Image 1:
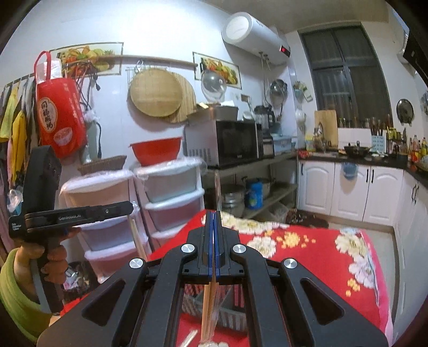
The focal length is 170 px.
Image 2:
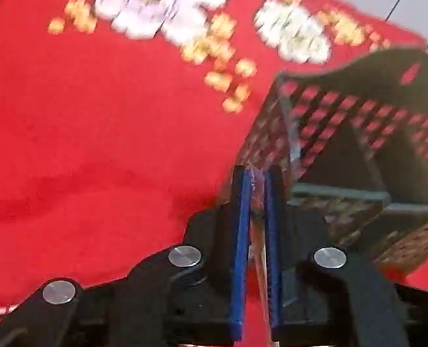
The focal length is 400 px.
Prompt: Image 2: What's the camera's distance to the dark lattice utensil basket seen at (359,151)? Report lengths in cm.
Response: 23.1cm

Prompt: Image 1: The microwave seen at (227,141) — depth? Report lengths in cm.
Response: 93.6cm

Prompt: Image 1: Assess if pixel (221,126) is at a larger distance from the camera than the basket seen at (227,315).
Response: Yep

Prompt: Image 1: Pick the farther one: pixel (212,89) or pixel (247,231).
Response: Pixel (212,89)

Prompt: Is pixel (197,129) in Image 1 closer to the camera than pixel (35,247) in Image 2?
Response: Nope

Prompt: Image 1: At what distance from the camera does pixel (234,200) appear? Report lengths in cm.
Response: 98.6cm

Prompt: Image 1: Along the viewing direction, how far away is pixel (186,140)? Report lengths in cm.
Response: 114.0cm

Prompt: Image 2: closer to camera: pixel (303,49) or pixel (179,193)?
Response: Pixel (179,193)

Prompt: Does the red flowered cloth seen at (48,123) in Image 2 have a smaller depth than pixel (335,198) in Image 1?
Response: Yep

